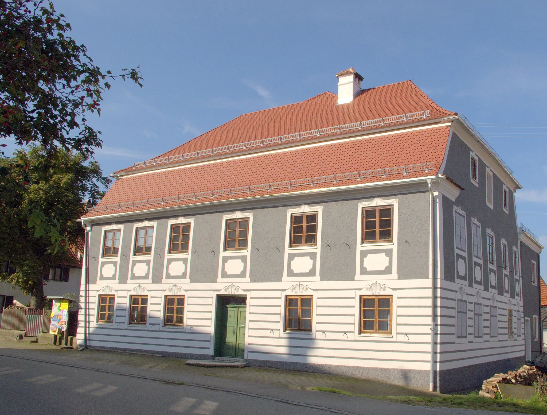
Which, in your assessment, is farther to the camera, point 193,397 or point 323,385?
point 323,385

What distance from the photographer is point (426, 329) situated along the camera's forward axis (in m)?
15.8

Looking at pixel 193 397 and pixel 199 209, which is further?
pixel 199 209

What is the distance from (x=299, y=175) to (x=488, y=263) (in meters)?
8.03

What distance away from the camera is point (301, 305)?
727 inches

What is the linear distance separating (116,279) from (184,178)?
518 centimetres

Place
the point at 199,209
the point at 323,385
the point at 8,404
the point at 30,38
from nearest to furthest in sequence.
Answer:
the point at 30,38
the point at 8,404
the point at 323,385
the point at 199,209

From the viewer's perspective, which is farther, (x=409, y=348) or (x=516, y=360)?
(x=516, y=360)

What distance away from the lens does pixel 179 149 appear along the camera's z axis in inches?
1039

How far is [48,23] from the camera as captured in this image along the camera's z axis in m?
8.18

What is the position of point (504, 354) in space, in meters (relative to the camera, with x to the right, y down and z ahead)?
(9.26, 5.89, 22.06)

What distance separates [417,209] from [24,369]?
11942mm

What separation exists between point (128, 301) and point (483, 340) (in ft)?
45.8

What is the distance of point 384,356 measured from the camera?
1628 centimetres

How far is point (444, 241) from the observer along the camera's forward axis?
1683 cm

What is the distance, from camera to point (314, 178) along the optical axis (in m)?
19.0

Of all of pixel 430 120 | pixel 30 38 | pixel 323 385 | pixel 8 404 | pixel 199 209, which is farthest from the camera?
pixel 199 209

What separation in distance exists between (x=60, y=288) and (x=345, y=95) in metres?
29.6

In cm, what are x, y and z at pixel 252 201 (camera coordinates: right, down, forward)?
(-76, -21, 2030)

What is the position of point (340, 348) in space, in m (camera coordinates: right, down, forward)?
(2.09, 4.40, 17.22)

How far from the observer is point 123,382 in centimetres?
1316

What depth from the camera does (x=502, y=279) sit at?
22.8m

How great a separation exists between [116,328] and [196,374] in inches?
326
